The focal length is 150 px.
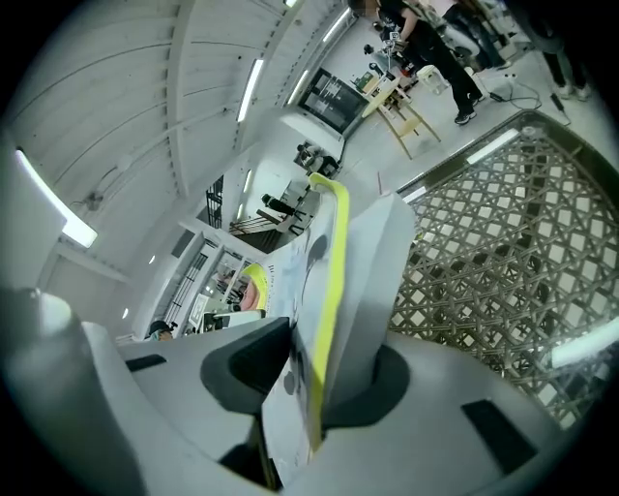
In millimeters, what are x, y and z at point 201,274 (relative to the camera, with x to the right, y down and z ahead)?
(-1519, 431, 1804)

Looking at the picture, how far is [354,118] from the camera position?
15.726 feet

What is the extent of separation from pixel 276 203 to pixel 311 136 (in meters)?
2.553

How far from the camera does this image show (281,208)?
5079 millimetres

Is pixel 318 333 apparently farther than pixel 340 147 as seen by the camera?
No

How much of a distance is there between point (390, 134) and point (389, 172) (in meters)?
1.222

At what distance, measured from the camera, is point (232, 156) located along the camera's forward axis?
3397 millimetres

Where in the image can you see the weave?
(493, 263)

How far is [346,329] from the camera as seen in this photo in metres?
0.071

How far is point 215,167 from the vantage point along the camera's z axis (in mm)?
3035

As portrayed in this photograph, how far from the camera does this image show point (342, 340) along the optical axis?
0.231 ft

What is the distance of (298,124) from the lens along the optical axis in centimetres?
397.7

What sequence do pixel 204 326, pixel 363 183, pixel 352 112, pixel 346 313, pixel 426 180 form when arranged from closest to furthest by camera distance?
pixel 346 313, pixel 204 326, pixel 426 180, pixel 363 183, pixel 352 112

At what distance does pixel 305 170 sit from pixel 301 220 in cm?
302.6

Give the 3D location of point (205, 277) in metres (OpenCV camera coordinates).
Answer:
(-1.534, 0.495, 1.906)

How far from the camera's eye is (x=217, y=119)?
2.037 meters

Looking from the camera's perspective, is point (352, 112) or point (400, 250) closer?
point (400, 250)

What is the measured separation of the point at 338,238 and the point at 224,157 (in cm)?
451.5
